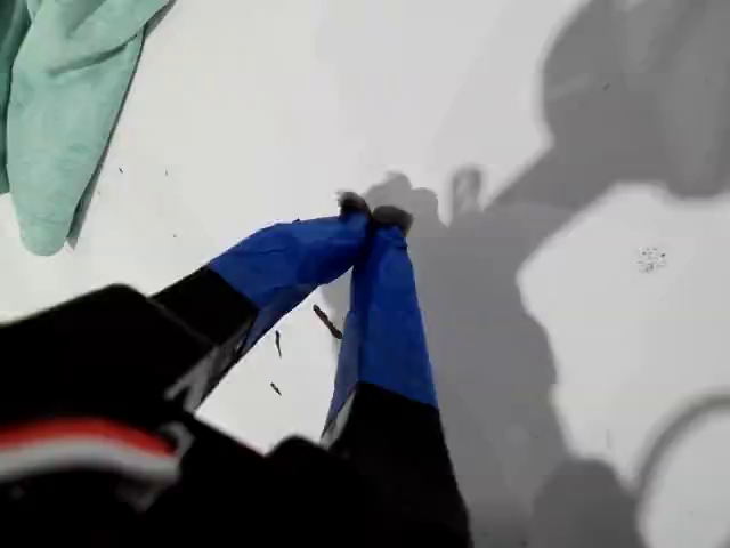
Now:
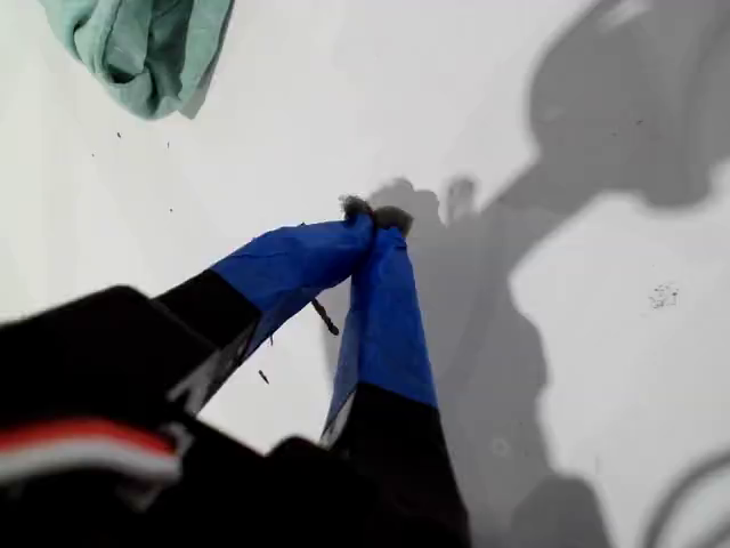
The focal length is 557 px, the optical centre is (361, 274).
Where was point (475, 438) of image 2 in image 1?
[485, 428]
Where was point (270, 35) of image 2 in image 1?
[250, 55]
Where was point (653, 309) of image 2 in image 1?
[643, 273]
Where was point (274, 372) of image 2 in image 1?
[285, 382]
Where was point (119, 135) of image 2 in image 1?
[121, 170]
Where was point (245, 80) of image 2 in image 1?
[231, 101]
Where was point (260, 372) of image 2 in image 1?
[272, 385]
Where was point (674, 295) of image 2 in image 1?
[663, 256]
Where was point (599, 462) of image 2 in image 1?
[612, 438]
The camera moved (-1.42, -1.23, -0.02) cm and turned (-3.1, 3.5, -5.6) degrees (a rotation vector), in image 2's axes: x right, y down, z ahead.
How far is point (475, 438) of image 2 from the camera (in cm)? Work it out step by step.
Same point in image 1: (485, 428)
Lens distortion: small
Without the rotation = (485, 428) rotated by (3.1, -3.5, 5.6) degrees = (435, 404)
Shift in x = 435 - 475 = -40 px
Pixels from centre = 435 - 361 = 74 px
Depth = (focal length * move right - pixels from centre * move ahead) / shift = (557 * (-1.42) - 74 * (-0.02)) / (-40) = (-790.94 - (-1.48)) / (-40) = -789.46 / (-40) = 19.7 cm
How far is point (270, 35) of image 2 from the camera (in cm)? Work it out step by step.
Same point in image 1: (250, 55)
Lens distortion: small
Without the rotation = (250, 55) rotated by (3.1, -3.5, 5.6) degrees = (235, 4)
Shift in x = 235 - 270 = -35 px
Pixels from centre = 235 - 361 = -126 px
Depth = (focal length * move right - pixels from centre * move ahead) / shift = (557 * (-1.42) - (-126) * (-0.02)) / (-35) = (-790.94 - 2.52) / (-35) = -793.46 / (-35) = 22.7 cm
